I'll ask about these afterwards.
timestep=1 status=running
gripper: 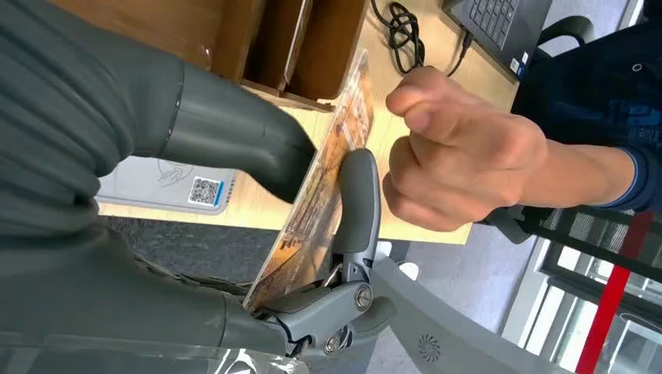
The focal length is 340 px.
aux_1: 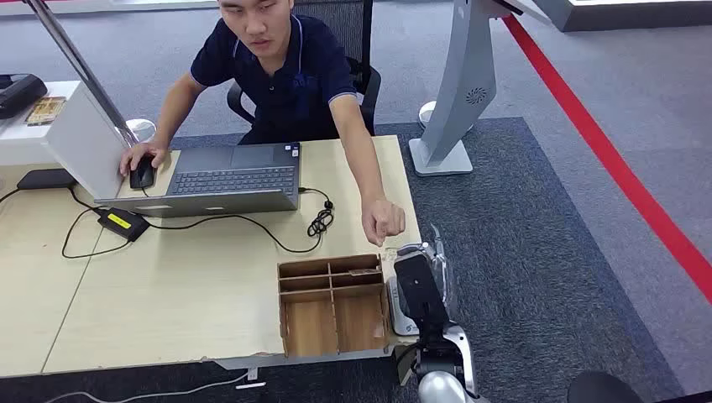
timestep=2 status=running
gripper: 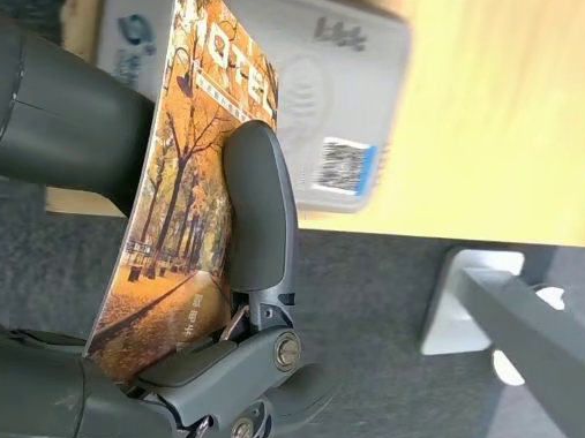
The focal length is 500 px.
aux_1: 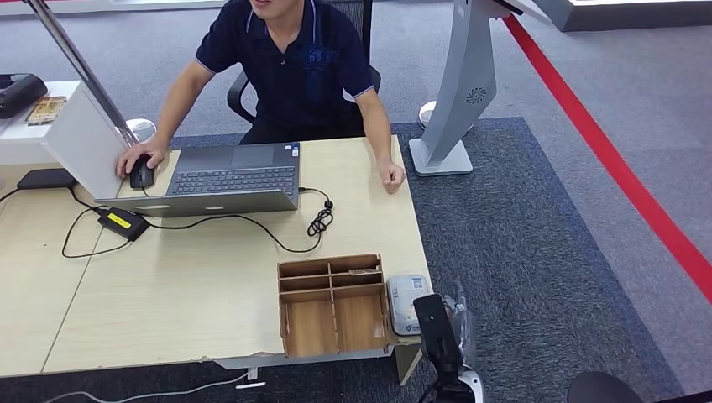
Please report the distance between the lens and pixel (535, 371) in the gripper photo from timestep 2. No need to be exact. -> 1330 mm
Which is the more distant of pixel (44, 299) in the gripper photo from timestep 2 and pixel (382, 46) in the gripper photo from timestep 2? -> Pixel (44, 299) in the gripper photo from timestep 2
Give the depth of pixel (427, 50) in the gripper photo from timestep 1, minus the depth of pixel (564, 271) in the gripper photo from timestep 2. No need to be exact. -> -1446 mm
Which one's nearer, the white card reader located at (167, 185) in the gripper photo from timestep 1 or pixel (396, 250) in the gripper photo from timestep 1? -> The white card reader located at (167, 185) in the gripper photo from timestep 1
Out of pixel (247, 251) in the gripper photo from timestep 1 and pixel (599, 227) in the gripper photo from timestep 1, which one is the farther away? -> Pixel (247, 251) in the gripper photo from timestep 1
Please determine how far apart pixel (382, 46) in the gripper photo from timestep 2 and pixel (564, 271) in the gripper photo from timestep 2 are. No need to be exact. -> 1931 mm
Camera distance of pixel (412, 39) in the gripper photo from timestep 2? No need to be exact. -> 215 mm
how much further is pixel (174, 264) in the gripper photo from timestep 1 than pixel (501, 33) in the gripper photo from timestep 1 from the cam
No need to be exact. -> 653 mm
